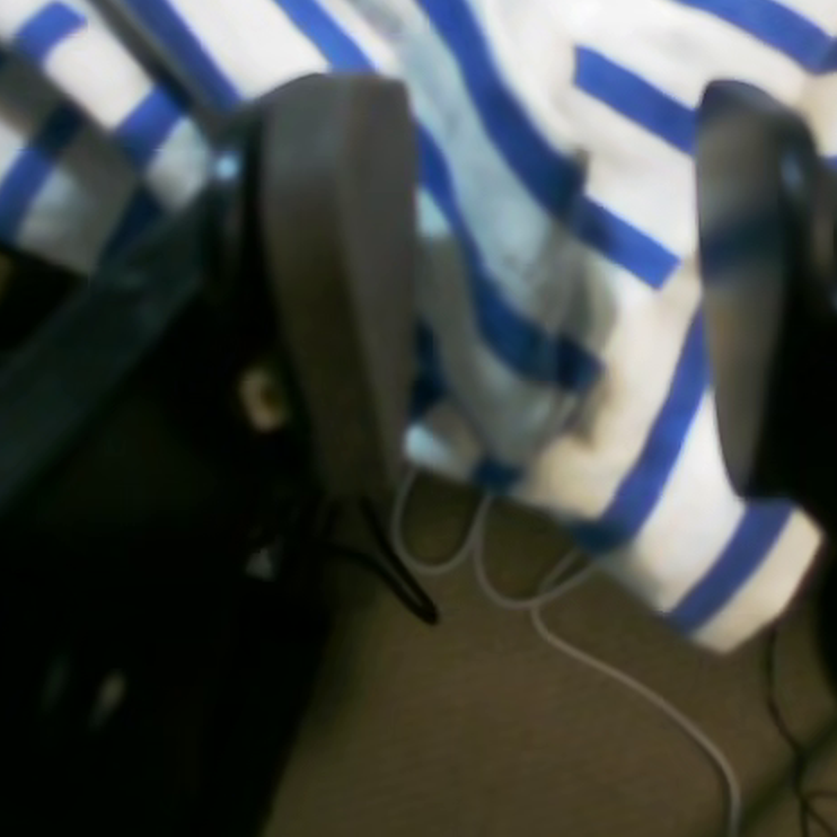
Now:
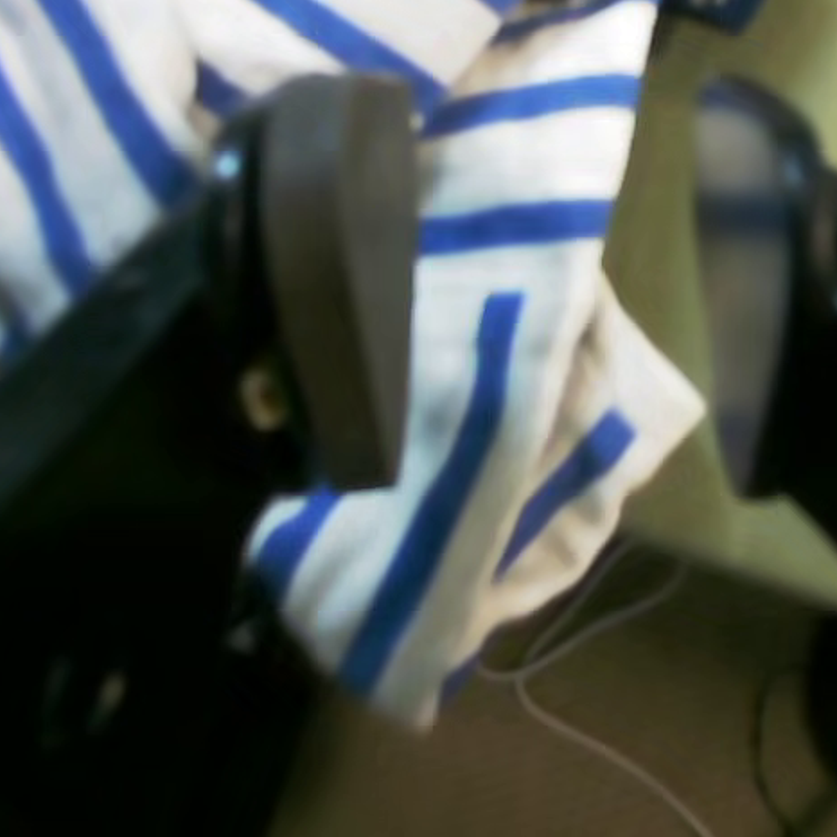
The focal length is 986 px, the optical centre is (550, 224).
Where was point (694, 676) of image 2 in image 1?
hidden
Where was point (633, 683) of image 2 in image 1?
[646, 610]
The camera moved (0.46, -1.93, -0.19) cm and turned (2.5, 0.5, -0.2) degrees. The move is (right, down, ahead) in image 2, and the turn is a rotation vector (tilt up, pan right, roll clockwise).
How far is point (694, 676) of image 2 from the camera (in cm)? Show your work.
In image 1: hidden, so can't triangulate
Depth ≈ 83.7 cm
